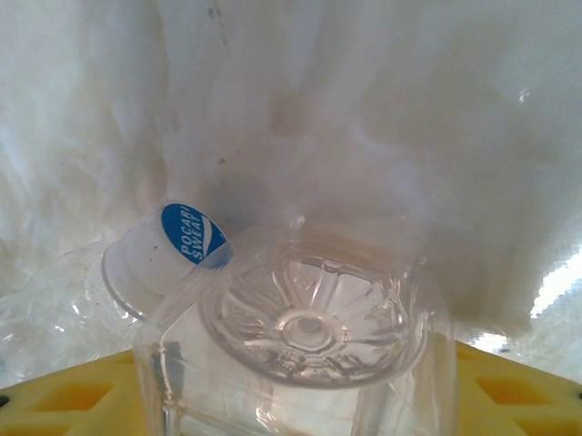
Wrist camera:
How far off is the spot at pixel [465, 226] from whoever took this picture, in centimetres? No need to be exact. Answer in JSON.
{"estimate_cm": 9}
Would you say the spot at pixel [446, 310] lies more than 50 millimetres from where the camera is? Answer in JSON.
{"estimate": true}
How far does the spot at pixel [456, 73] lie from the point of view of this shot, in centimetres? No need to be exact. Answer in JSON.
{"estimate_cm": 8}
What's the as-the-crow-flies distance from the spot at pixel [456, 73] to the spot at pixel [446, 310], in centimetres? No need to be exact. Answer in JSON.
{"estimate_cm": 6}
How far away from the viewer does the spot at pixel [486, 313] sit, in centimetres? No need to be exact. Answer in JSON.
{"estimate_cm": 9}
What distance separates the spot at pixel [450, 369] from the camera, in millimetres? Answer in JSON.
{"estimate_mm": 73}
